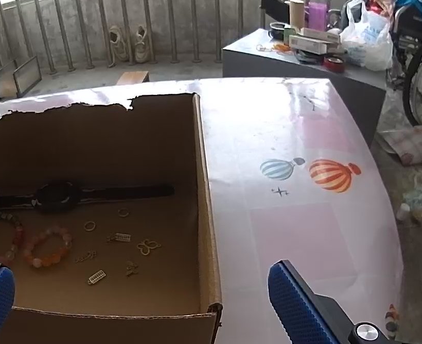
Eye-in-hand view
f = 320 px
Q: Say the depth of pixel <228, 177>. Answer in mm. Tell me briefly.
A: The z-distance from the camera to pixel <228, 177> is 388mm.
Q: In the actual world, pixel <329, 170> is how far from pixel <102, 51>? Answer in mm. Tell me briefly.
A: Straight-line distance, pixel <329, 170> to pixel <102, 51>: 2030mm.
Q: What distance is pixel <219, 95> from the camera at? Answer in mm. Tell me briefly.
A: The distance between the lens and pixel <219, 95> is 560mm.
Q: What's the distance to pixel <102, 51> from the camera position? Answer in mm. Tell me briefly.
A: Pixel <102, 51> appears at a camera distance of 2021mm.
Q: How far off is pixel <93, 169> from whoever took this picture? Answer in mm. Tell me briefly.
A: From the lens, pixel <93, 169> is about 349mm away.
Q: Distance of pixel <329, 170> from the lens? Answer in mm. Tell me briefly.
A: From the viewpoint of this photo, pixel <329, 170> is 407mm away.
